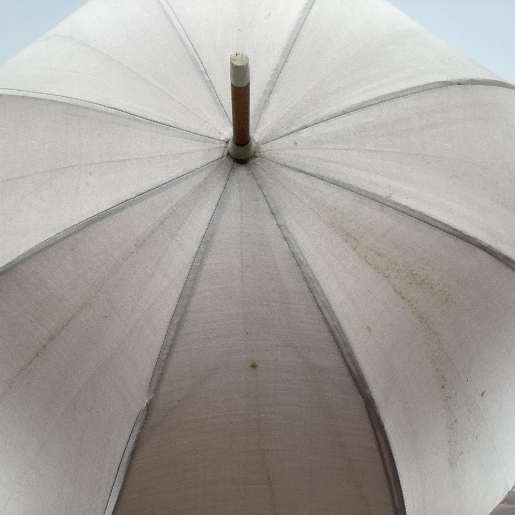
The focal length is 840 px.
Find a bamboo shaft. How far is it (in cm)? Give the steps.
Position in the image: (241, 114)
Edges: (240, 87), (241, 145)
Size in the image = sqrt((241 - 240)^2 + (145 - 87)^2) = 58 px
Physical size ≈ 4.8 cm
Depth = focal length * physical size / size in the image = 840 * 4.8 / 58 = 69.5 cm
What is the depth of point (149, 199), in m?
0.703
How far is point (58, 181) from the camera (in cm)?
71.8
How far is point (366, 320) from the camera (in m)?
0.705
